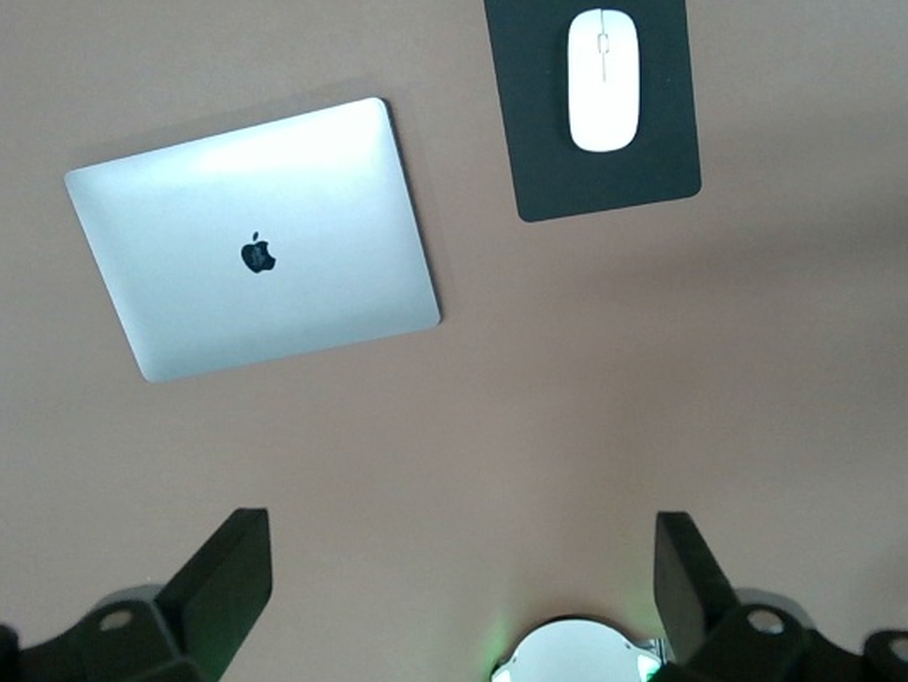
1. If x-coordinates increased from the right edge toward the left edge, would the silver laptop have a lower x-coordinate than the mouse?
no
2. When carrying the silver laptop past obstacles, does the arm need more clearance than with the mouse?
yes
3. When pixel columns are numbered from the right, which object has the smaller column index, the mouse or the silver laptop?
the mouse
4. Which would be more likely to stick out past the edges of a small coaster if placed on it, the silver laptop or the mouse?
the silver laptop
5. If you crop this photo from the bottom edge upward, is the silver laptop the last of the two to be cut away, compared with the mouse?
no
